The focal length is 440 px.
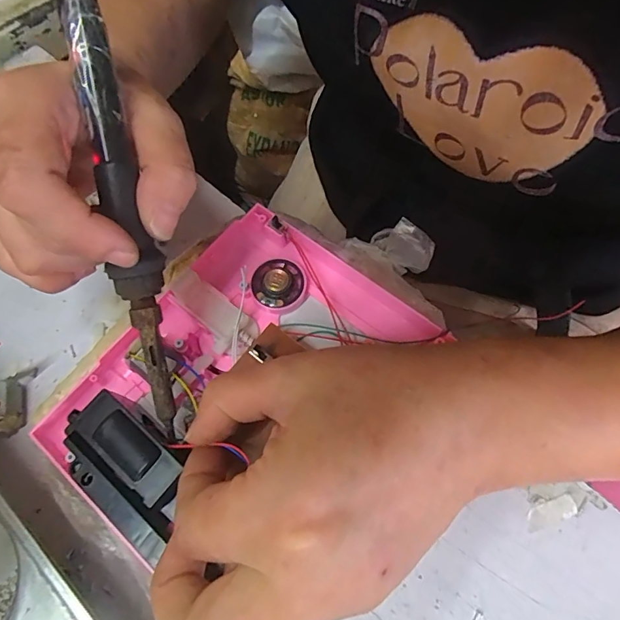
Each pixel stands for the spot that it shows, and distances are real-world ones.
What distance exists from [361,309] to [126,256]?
123mm

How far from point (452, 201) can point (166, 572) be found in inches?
10.54

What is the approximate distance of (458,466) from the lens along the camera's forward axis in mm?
150

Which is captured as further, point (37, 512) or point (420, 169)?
point (420, 169)

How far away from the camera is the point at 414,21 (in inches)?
7.27

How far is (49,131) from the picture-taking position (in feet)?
0.479

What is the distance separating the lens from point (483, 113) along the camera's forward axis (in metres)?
0.196

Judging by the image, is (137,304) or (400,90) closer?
(137,304)

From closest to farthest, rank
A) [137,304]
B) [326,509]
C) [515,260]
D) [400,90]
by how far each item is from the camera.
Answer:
[326,509]
[137,304]
[400,90]
[515,260]

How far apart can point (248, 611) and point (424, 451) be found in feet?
0.227

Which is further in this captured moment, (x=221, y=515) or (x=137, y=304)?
(x=137, y=304)

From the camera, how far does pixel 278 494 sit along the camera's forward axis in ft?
0.420

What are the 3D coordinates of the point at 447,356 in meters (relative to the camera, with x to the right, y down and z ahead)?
(0.049, 0.016, 0.162)

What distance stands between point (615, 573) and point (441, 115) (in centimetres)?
23.6

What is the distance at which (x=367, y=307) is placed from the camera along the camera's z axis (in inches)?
9.30

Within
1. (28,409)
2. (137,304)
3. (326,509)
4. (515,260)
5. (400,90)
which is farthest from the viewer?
(515,260)

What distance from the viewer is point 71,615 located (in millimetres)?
177

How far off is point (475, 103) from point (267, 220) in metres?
0.118

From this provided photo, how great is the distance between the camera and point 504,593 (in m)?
0.220

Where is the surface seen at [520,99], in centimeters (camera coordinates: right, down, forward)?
(8.8, -8.8, 18.2)

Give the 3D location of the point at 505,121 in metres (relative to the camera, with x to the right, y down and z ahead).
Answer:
(0.086, -0.084, 0.194)

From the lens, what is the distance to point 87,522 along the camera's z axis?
0.663 feet
